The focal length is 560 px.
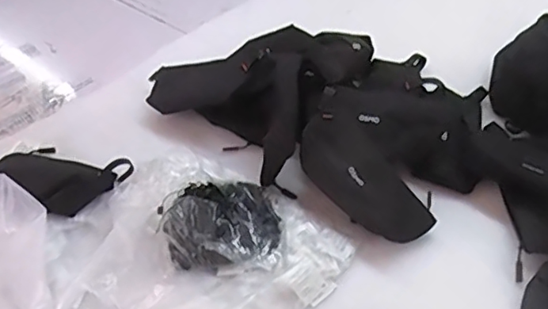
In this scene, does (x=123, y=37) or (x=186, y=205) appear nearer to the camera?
(x=186, y=205)

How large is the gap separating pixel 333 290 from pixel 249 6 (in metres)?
0.72

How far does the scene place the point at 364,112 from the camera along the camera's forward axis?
0.74 m

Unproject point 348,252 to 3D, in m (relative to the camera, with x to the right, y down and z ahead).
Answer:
(0.089, 0.117, 0.674)

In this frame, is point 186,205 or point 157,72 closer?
point 186,205

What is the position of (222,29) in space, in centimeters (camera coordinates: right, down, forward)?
(-10.3, -24.8, 112.0)

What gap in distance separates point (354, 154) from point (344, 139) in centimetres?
2.3

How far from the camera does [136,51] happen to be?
114.9cm

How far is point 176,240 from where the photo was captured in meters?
0.65

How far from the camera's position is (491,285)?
24.97 inches

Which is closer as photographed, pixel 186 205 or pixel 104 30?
pixel 186 205

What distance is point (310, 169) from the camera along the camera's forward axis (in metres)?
0.72

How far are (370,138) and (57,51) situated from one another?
0.70 meters

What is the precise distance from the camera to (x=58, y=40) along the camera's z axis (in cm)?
112.2

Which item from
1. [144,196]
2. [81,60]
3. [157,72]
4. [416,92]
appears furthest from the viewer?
[81,60]

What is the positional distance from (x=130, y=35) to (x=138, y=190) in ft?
1.78

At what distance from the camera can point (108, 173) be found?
0.76 m

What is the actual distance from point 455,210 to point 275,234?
0.773ft

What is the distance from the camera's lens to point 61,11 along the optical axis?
1.18m

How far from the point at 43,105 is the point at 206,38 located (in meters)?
0.32

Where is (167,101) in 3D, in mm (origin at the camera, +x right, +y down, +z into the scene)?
(-166, -83, 878)

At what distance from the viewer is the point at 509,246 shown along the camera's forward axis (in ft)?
2.22

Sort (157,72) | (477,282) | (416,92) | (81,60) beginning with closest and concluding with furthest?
1. (477,282)
2. (416,92)
3. (157,72)
4. (81,60)
